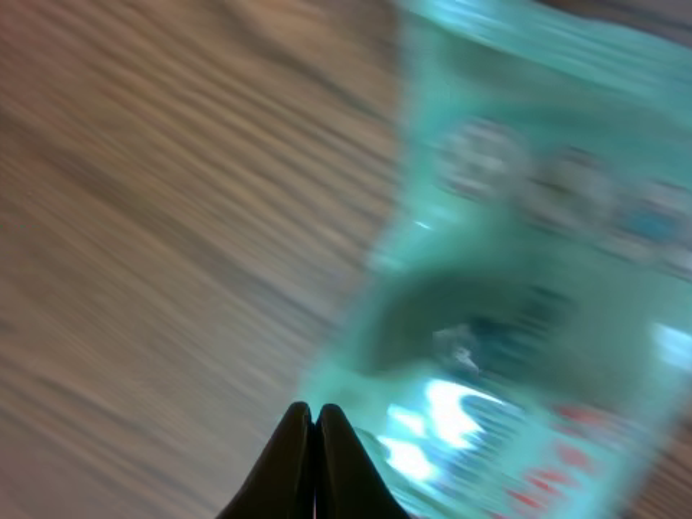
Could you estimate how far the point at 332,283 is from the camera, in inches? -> 5.2 in
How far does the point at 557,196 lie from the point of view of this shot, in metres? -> 0.103 m
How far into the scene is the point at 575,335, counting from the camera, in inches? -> 4.4 in
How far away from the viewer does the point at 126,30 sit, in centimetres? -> 12.7 cm
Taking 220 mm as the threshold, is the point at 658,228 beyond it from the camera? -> no
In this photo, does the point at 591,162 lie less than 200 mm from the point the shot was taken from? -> yes
